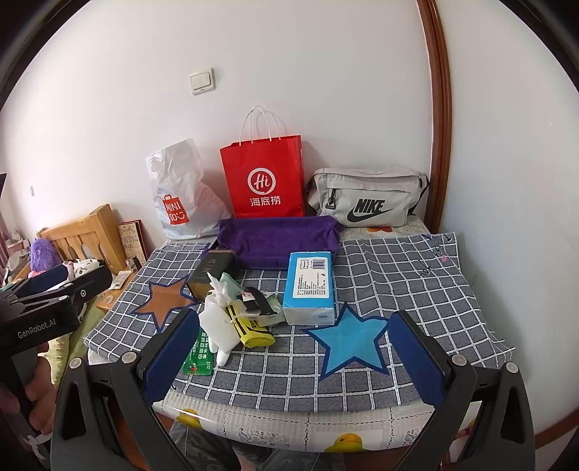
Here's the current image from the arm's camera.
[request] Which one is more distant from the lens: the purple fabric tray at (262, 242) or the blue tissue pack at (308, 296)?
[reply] Comparing the purple fabric tray at (262, 242) with the blue tissue pack at (308, 296), the object at greater depth is the purple fabric tray.
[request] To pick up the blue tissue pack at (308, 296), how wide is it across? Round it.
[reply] The real width of the blue tissue pack at (308, 296) is roughly 9 cm.
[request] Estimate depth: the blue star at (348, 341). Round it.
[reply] The depth of the blue star at (348, 341) is 36 cm.
